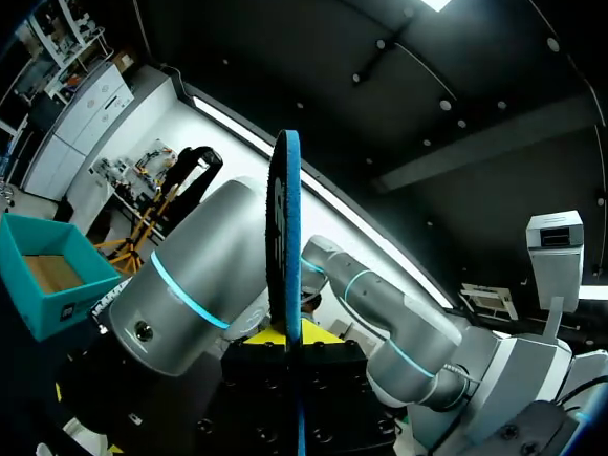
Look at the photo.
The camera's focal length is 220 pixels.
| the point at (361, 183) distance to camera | 3.3m |
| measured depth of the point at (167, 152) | 2.8m |
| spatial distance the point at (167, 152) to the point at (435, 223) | 4.5m |
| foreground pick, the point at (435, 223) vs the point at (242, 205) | The point at (242, 205) |
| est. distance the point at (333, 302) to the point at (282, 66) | 3.5m |
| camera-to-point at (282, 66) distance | 2.3m |
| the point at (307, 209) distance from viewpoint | 3.4m |
